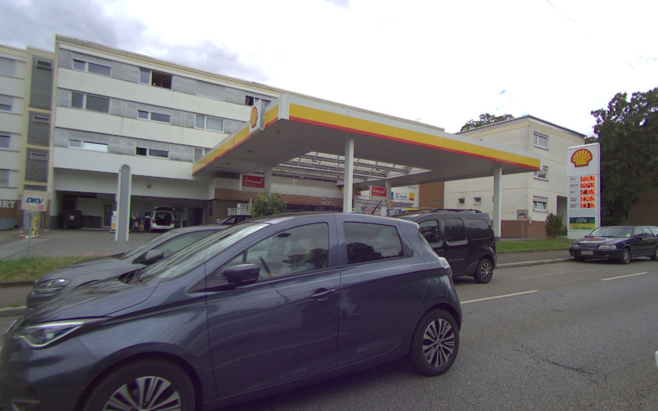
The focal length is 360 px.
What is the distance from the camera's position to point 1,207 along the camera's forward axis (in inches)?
1034

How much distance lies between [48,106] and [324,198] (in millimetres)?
21537

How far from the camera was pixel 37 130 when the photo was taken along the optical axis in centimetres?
2686

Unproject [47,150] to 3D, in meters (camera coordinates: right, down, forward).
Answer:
(-19.16, -3.63, 24.23)

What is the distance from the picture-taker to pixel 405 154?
2002cm

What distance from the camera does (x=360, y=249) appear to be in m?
3.65

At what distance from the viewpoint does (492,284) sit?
859 cm

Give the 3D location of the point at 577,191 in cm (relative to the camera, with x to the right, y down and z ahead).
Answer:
(1584, -84, 2276)

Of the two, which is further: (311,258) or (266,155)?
(266,155)

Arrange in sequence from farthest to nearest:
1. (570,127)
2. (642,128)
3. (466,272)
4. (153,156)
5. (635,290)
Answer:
(642,128), (570,127), (153,156), (635,290), (466,272)

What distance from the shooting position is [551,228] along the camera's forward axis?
2117cm

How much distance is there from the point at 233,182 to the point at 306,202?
22.4 ft

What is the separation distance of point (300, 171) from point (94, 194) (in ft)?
57.1

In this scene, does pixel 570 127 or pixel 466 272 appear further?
pixel 570 127

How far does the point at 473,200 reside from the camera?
34.4 m

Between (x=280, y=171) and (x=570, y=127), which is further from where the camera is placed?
(x=570, y=127)

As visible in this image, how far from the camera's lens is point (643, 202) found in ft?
138

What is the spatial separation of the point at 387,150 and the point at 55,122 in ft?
74.7

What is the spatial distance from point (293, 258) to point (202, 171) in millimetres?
28594

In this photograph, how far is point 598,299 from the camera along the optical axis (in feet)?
22.6

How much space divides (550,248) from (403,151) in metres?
8.64

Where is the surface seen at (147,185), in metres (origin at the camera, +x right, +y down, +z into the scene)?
(-14.58, -1.57, 28.54)

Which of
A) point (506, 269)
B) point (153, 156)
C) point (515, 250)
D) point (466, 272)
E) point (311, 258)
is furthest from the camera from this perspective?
point (153, 156)
